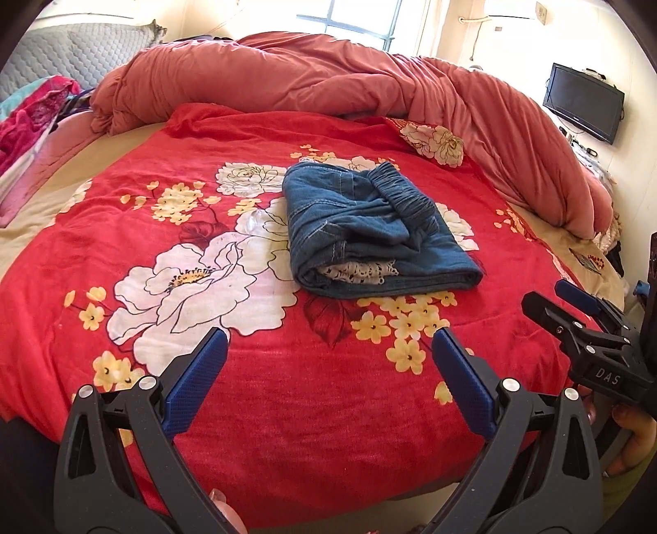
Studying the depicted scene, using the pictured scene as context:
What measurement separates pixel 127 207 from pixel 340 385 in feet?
1.030

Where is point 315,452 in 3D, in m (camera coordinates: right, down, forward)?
(-0.007, 0.104, 0.110)

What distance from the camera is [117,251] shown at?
7.01 inches

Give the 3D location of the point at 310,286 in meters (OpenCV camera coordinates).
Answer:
(-0.013, 0.018, 0.188)

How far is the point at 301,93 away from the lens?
1.689ft

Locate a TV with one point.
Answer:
(583,103)

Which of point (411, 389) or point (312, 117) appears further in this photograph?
point (312, 117)

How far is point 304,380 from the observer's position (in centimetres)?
13.7

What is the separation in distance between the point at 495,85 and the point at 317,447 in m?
0.815

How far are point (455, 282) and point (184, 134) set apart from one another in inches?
22.56

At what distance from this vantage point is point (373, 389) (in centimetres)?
14.0

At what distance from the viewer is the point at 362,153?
1.639ft

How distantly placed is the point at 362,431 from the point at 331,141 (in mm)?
526

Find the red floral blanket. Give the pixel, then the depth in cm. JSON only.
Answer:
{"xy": [255, 411], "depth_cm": 11.9}

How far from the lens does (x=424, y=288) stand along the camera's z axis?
0.692 ft

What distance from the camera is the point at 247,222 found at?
0.251 m

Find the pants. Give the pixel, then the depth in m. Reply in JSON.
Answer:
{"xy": [372, 234], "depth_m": 0.182}

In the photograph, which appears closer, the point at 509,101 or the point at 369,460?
the point at 369,460

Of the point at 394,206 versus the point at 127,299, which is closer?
the point at 127,299

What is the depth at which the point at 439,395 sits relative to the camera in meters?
0.141
